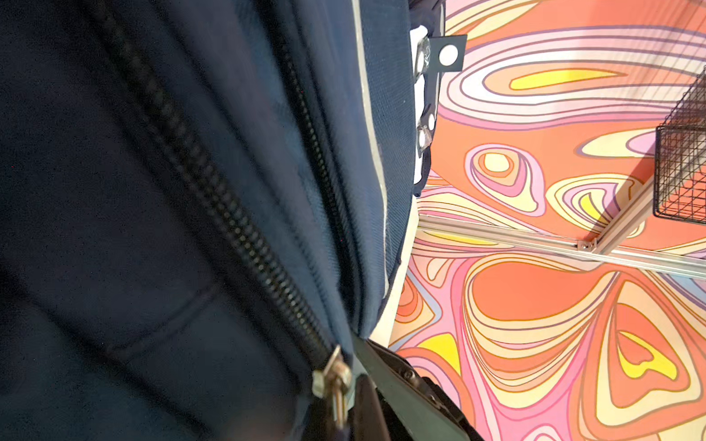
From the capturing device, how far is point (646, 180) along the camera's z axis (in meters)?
0.633

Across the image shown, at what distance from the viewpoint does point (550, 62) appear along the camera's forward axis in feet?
1.633

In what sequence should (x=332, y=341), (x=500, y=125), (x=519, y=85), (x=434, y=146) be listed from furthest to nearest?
(x=434, y=146)
(x=500, y=125)
(x=519, y=85)
(x=332, y=341)

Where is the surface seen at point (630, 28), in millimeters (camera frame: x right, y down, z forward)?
(363, -236, 435)

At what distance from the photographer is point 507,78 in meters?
0.536

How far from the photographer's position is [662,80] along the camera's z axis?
47.7cm

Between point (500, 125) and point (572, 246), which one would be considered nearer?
point (500, 125)

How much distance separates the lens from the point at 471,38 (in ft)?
1.630

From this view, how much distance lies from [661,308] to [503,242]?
34.0cm

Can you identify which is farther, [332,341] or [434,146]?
[434,146]

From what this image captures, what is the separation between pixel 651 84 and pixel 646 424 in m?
0.616

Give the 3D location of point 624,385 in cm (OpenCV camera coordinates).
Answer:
(57.9, 33.3, 68.6)

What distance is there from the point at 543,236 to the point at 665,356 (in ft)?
1.072

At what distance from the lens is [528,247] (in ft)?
2.874

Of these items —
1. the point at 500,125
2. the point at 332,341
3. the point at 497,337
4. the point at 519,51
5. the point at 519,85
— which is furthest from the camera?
the point at 497,337

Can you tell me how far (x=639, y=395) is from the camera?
673 millimetres

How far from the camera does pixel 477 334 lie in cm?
79.9

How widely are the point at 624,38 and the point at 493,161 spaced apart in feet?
0.924

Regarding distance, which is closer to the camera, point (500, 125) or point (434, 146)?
point (500, 125)

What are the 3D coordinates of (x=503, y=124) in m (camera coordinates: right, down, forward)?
(0.288, -0.173, 0.614)

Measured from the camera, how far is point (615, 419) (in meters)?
0.661

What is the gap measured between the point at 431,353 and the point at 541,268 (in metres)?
0.360

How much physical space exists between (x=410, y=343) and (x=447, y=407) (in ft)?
2.330
